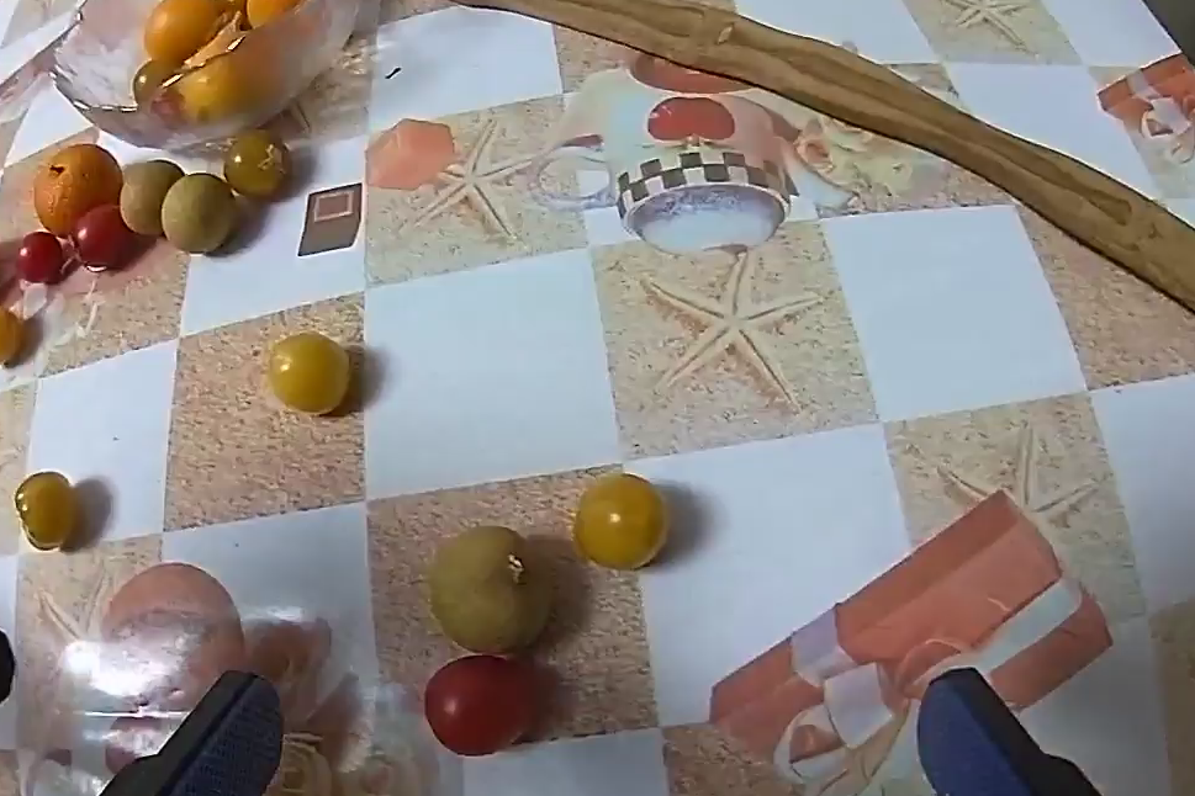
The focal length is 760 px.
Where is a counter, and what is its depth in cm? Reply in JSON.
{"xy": [863, 312], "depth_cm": 19.1}
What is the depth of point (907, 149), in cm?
20.6
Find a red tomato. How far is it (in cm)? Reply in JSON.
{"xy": [484, 702], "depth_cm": 15.3}
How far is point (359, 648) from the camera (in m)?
0.18
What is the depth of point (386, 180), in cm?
22.0
